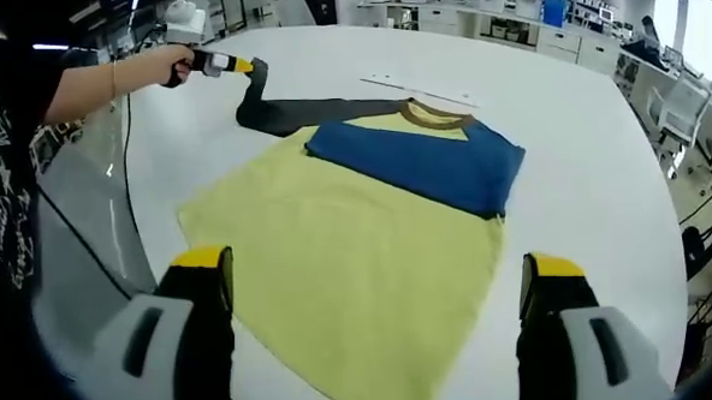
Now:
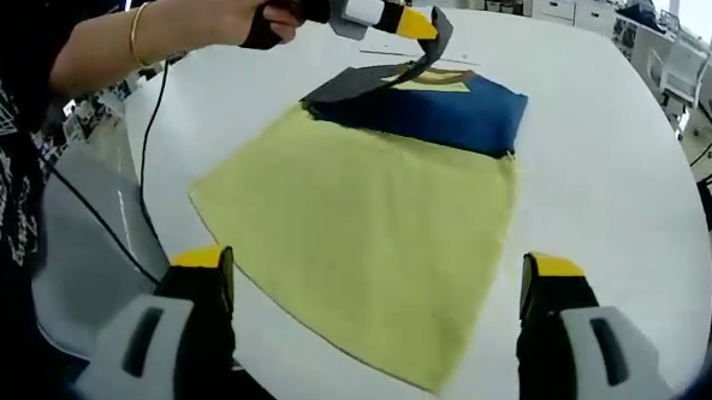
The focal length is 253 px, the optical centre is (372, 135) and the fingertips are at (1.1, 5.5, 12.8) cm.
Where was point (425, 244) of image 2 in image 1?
[404, 302]
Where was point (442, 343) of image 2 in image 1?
[413, 394]
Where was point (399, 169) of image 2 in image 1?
[386, 220]
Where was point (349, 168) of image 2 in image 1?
[336, 212]
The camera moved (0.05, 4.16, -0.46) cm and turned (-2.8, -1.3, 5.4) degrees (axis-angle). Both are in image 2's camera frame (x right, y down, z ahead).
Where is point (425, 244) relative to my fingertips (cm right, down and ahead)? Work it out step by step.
Match in image 1: (404, 302)
Lens distortion: too large to triangulate
Depth ≈ 19.5 cm
Right of the camera ≈ 4.4 cm
Down from the camera ≈ 9.1 cm
From the fingertips = (right, down, depth) - fingertips = (4.4, 9.1, 19.5) - (1.1, 5.5, 12.8) = (3.3, 3.6, 6.7) cm
Between the fingers? no
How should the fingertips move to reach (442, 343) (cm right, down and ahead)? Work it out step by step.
Match in image 1: (413, 394)
Lens distortion: too large to triangulate
Depth ≈ 12.5 cm
Right of the camera ≈ 4.8 cm
Down from the camera ≈ 14.3 cm
From the fingertips = (right, down, depth) - fingertips = (4.8, 14.3, 12.5) - (1.1, 5.5, 12.8) = (3.7, 8.8, -0.3) cm
Between the fingers? no
